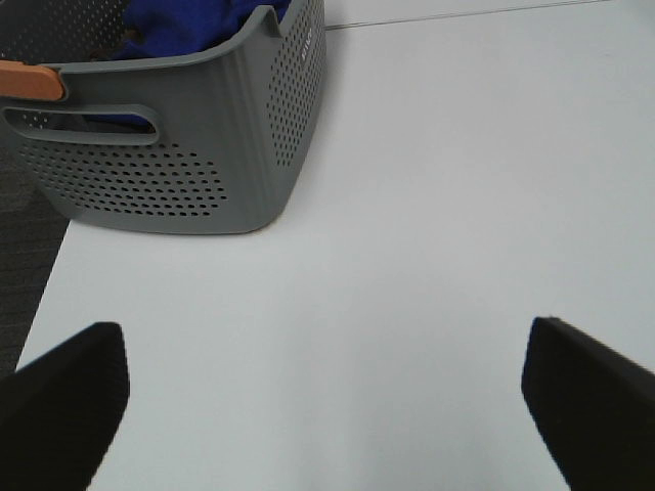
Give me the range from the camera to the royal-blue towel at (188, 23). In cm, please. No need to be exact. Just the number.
51

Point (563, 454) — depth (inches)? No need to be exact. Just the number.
4

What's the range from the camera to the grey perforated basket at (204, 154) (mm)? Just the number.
382

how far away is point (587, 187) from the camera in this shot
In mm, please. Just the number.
470

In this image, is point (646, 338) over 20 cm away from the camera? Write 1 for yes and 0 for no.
1

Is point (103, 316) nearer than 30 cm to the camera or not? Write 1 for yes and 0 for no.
0

